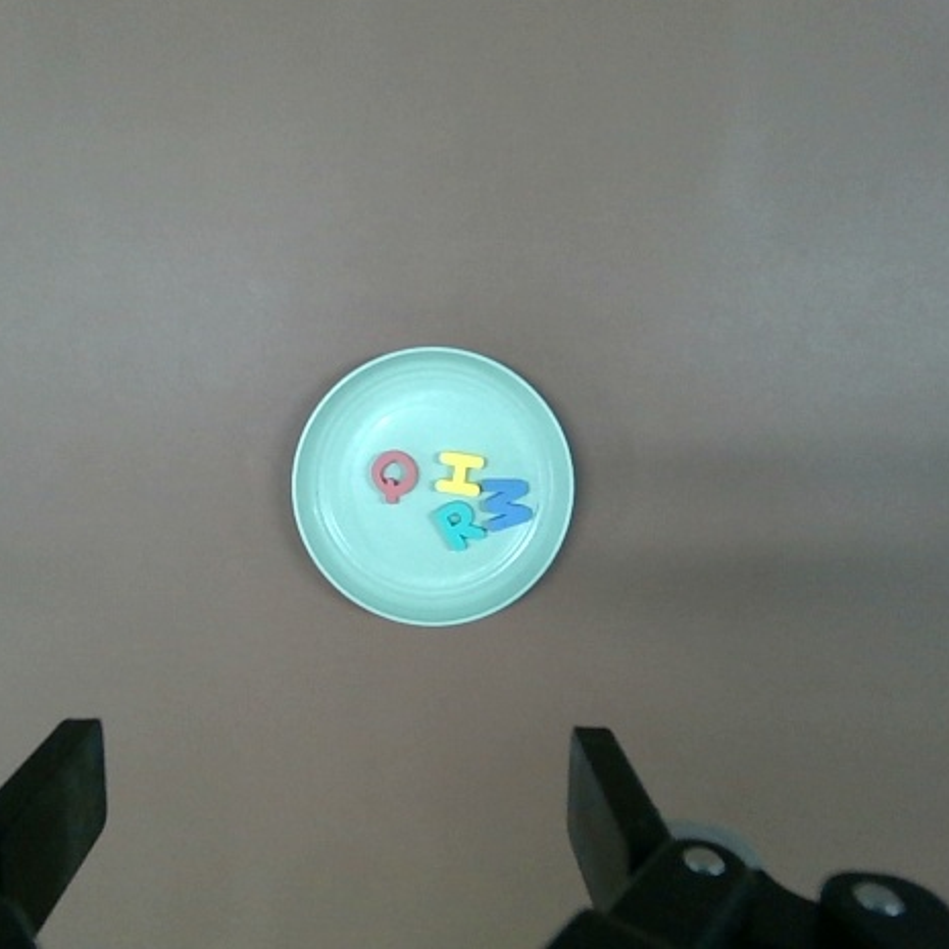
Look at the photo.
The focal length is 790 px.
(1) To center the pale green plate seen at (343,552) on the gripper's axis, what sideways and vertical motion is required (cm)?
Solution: left by 2 centimeters, down by 4 centimeters
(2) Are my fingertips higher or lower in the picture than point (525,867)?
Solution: higher
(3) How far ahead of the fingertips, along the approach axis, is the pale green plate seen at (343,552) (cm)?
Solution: 42 centimeters
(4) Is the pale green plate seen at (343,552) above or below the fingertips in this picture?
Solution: above
